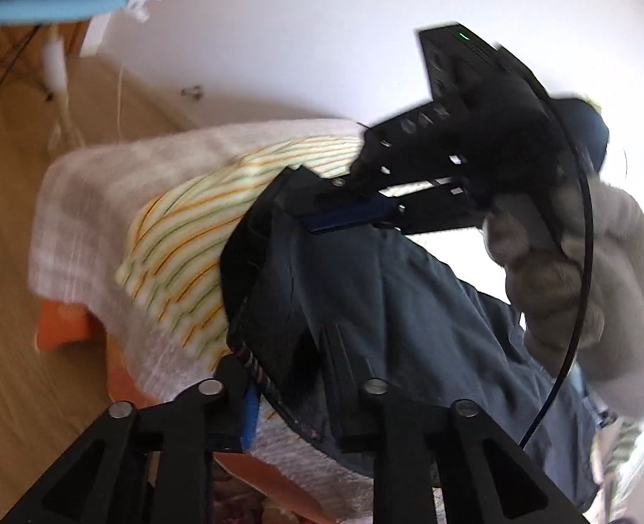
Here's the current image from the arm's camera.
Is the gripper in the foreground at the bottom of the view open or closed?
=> It is open.
camera to the spot at (486, 429) distance pls
(Unit: millimeters) Tell me briefly.
=> It's about 58 millimeters away.
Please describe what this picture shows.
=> A gloved hand operates a black gripping device that holds a dark garment above a yellow striped cloth and a pale textile, while the jaws of another black gripper extend into the foreground.
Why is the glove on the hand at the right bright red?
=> The glove at the right is not bright red; it is grey.
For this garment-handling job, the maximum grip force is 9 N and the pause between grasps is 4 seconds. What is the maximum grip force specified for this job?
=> The maximum grip force specified for this job is 9 N.
Quick one: depth of the striped yellow bedsheet at (182, 231)? (Unit: millimeters) Tell me briefly.
=> Its depth is about 132 millimeters.
